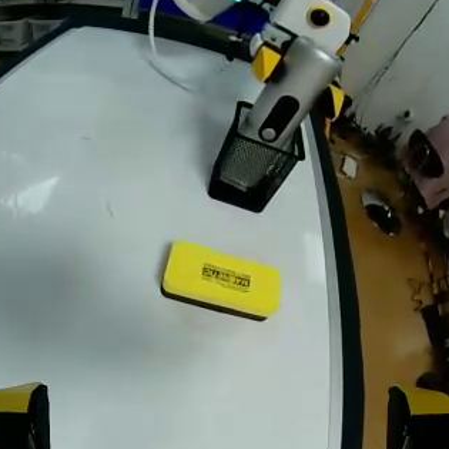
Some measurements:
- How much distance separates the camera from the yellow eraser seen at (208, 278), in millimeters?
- Approximately 268 mm.
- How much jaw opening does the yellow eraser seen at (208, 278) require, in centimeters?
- Best guess: 5.5 cm.
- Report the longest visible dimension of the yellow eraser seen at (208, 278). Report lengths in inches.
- It measures roughly 4.2 in.
